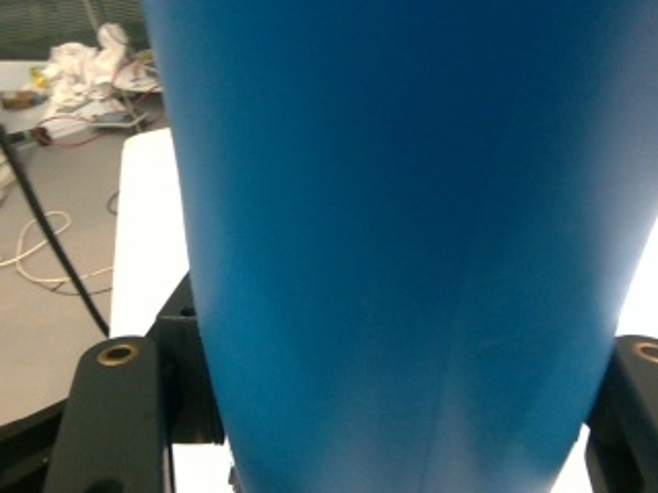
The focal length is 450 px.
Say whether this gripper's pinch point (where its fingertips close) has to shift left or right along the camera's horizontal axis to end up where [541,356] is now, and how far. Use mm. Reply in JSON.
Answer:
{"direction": "right", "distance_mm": 19}

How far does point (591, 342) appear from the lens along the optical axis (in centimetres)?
5.6

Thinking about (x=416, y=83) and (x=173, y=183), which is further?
(x=173, y=183)

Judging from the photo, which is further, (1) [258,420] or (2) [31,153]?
(2) [31,153]

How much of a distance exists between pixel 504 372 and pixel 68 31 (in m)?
3.19

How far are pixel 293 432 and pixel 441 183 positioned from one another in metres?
0.04

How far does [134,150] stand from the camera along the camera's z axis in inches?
22.56

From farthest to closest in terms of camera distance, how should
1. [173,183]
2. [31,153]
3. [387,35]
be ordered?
[31,153] → [173,183] → [387,35]

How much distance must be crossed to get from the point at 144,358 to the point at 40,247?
72.12 inches

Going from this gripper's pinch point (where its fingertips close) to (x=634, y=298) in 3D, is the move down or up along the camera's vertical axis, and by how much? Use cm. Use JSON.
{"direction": "down", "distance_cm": 3.0}

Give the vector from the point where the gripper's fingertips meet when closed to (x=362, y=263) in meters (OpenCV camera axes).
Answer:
(-0.003, -0.005, -0.070)

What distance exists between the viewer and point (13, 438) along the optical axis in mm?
63

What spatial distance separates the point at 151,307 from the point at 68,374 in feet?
3.28

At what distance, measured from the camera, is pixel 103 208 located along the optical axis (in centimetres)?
171.7

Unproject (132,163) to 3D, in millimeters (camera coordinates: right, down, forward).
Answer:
(-242, -103, 544)

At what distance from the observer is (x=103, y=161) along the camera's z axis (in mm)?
2059

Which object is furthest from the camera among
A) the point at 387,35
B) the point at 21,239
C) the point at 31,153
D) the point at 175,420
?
the point at 31,153

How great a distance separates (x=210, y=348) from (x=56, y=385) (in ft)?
4.24

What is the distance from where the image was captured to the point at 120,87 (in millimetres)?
2259

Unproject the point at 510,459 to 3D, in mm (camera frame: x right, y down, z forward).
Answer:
(26, 30, 64)

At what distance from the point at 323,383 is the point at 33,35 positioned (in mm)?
3225

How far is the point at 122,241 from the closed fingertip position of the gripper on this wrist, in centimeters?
36.0

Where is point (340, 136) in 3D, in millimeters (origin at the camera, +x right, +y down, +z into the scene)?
(1, -9, 37)

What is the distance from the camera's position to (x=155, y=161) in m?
0.55

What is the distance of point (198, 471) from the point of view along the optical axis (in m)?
0.24

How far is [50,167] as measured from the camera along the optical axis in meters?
2.05
